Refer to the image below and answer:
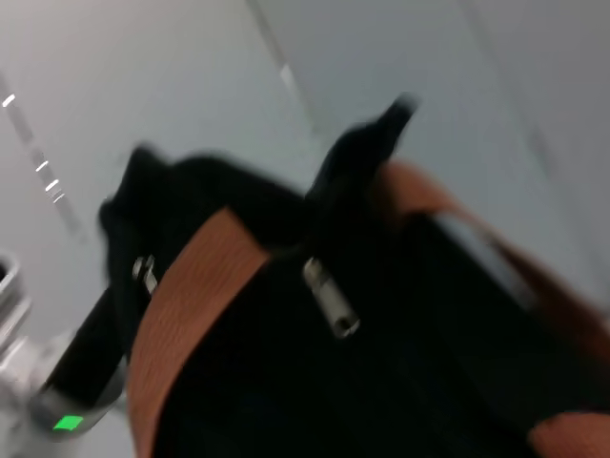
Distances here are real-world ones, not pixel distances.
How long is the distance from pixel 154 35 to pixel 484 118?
0.529 meters

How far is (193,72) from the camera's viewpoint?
0.925m

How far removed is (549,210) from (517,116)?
11.4 centimetres

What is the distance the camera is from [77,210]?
32.44 inches

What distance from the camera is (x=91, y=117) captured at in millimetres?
851

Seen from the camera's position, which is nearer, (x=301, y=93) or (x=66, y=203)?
(x=66, y=203)

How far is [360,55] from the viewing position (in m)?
0.817

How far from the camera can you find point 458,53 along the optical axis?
0.681 m

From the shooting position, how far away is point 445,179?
780 mm

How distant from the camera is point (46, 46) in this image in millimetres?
841

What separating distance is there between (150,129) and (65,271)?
0.800 ft

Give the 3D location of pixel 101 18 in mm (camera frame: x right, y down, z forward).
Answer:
(-317, -320, 880)

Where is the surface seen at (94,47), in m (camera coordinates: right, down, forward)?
(-0.323, -0.273, 0.869)

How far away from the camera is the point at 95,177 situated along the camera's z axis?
2.758 feet

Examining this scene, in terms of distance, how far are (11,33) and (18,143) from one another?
0.527ft

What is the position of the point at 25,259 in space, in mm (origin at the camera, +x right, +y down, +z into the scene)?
(-386, 39, 787)

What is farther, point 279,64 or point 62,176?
point 279,64

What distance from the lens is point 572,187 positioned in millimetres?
634

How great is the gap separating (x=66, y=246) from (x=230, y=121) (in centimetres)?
31.6

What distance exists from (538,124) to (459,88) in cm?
10.9
